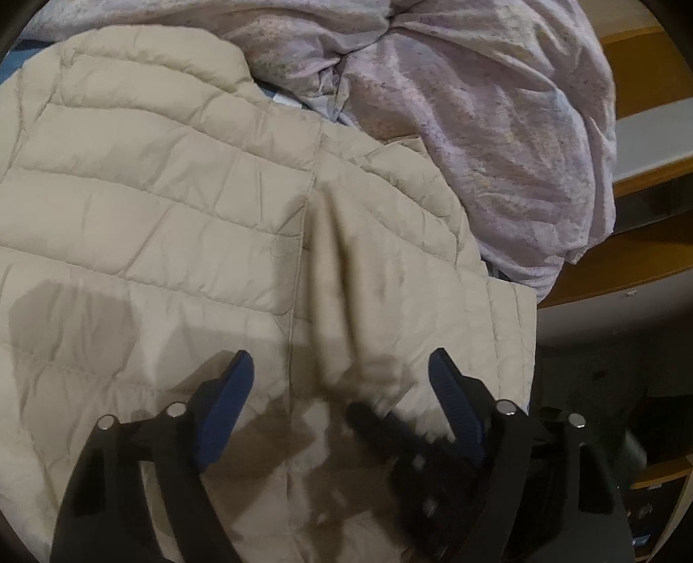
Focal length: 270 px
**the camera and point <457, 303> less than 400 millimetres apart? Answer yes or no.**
Yes

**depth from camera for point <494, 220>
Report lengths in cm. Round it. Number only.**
30

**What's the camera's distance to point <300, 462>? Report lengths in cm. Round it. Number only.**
13

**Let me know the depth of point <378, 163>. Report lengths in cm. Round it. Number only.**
21

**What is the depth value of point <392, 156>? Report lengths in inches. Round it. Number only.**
9

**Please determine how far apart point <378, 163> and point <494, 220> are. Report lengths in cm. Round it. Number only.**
19

